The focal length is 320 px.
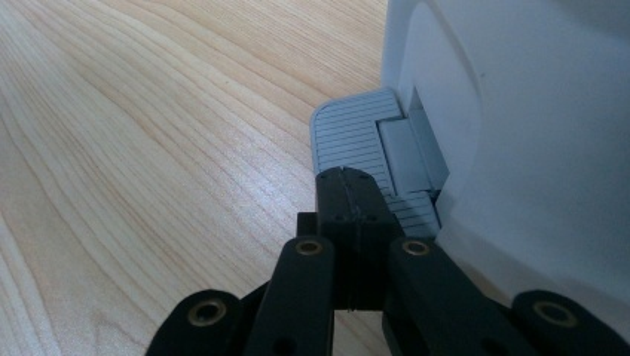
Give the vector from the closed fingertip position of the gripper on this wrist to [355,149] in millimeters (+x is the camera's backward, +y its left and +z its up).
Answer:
(-16, -8, 18)

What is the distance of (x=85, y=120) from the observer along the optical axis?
0.16m

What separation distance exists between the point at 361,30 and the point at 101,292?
0.609 ft

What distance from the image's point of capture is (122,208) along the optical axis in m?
0.13

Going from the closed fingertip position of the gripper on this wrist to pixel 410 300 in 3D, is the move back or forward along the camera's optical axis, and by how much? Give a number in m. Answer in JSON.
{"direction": "back", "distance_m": 0.053}

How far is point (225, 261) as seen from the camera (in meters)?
0.12

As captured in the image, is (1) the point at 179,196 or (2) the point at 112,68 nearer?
(1) the point at 179,196

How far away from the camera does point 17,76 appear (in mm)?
189

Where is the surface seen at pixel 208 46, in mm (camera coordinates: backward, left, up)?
(-194, 64, 79)

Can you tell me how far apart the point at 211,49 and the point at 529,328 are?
19.8 cm

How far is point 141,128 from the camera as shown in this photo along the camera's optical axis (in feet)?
0.52

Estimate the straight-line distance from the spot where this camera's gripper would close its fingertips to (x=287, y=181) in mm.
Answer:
33

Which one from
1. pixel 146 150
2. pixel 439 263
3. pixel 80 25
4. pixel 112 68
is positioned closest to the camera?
pixel 439 263

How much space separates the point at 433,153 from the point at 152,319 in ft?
0.38

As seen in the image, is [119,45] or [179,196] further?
[119,45]

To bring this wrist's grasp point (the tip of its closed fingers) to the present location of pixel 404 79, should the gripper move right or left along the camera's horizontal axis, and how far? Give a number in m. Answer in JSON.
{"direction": "right", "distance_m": 0.027}

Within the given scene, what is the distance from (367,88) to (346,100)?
0.04 metres

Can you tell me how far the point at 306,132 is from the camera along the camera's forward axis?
0.498 feet

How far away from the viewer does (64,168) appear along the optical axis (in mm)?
148

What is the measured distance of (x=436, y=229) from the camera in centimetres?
9.3

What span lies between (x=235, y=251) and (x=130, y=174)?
0.212 feet

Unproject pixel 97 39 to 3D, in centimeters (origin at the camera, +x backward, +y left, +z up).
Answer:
(-20.6, 13.9, 8.9)

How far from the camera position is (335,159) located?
0.420 ft

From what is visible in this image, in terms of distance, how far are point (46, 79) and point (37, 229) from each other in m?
0.10

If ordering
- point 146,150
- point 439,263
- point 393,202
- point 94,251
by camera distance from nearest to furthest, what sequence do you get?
point 439,263, point 393,202, point 94,251, point 146,150

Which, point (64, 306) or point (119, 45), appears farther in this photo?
point (119, 45)

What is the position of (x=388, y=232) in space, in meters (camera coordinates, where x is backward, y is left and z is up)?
(-0.076, -0.017, -0.013)
